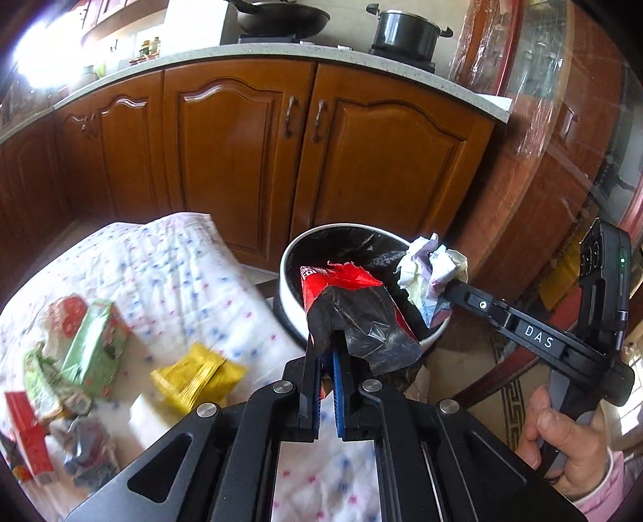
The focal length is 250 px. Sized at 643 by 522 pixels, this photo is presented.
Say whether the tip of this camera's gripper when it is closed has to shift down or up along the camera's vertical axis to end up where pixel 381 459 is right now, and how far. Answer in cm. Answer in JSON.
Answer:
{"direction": "down", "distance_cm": 1.9}

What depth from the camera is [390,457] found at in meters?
0.049

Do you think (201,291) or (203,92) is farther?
(203,92)

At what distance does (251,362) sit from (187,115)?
67.1 centimetres

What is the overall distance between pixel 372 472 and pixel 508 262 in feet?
2.316

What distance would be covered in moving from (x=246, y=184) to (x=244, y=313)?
504 mm

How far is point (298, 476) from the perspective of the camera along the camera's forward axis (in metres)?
0.131

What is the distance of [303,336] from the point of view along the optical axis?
0.698 feet

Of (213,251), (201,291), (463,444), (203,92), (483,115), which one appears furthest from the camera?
(203,92)

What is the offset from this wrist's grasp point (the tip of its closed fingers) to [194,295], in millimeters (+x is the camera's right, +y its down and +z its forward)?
(-133, -5, 102)

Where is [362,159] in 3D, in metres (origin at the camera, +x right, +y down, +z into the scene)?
(0.085, -0.239, 0.521)

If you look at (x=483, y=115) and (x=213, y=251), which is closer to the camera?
(x=213, y=251)

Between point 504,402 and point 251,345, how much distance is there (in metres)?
1.036

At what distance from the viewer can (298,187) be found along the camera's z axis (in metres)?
0.605

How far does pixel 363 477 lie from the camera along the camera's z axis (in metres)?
0.132

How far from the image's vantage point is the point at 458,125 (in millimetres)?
408

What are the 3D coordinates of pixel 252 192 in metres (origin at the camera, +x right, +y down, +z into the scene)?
(-0.197, -0.201, 0.648)

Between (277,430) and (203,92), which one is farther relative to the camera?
(203,92)

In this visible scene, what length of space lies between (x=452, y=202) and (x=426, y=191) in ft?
0.235

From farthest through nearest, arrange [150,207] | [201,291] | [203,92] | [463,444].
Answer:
[150,207]
[203,92]
[201,291]
[463,444]

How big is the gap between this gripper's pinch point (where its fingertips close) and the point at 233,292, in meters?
0.147

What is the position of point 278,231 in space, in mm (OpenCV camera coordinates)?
(-132, -103, 714)

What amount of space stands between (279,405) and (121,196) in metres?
1.164

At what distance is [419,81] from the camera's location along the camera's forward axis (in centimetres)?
37.2

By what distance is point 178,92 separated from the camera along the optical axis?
0.473 metres

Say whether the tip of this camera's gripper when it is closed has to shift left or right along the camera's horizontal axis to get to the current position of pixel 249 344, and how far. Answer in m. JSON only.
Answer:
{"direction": "left", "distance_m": 0.065}

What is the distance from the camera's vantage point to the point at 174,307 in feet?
0.713
